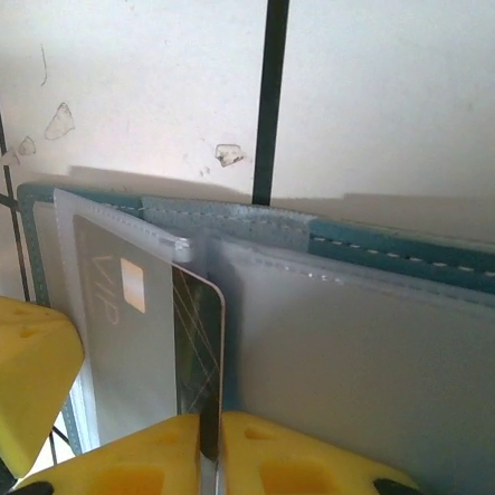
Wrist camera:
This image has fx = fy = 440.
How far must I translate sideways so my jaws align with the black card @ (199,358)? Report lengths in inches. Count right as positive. -0.1
